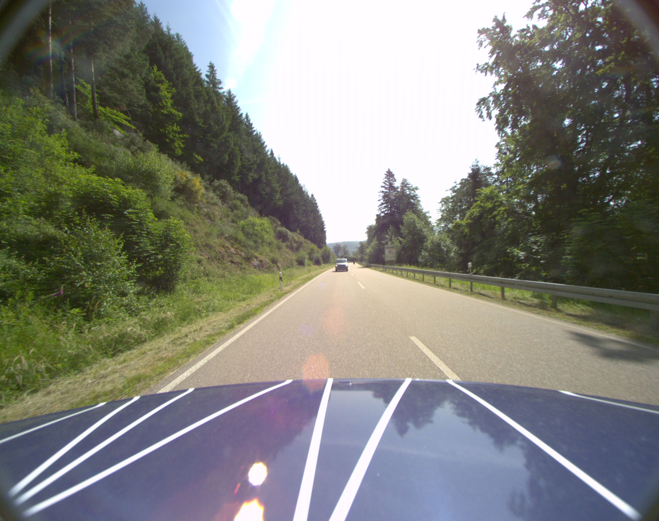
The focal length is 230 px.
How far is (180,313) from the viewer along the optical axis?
7560mm

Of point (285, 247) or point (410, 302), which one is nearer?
point (410, 302)

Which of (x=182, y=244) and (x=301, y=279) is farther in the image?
(x=301, y=279)

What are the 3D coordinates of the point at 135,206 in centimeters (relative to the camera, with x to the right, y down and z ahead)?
(-673, -194, 797)

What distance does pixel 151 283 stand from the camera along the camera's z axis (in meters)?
8.78

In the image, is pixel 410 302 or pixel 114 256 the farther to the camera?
pixel 410 302

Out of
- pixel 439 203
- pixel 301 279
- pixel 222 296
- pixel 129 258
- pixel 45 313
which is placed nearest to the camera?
pixel 45 313

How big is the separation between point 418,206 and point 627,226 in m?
63.7

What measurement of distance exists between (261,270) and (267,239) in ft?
28.5

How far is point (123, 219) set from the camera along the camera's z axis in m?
7.29

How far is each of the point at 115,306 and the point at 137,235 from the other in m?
3.57

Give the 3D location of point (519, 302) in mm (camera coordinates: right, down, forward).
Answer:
(6389, 1327, 7833)

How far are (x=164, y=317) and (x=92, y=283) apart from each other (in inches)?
77.9

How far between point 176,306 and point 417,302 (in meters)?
8.73

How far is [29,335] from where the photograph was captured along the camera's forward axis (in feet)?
14.6

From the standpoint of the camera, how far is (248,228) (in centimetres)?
2962

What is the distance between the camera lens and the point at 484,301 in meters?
8.61

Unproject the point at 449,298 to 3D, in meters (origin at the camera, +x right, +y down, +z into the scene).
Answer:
(4.95, 1.45, 9.64)

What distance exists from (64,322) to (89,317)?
549 mm

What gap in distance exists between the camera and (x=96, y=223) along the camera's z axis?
297 inches

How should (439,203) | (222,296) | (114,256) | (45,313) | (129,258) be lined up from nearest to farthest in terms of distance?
(45,313)
(114,256)
(129,258)
(222,296)
(439,203)

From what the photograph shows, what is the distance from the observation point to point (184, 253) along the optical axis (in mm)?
9157

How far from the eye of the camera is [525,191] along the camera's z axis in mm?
19610
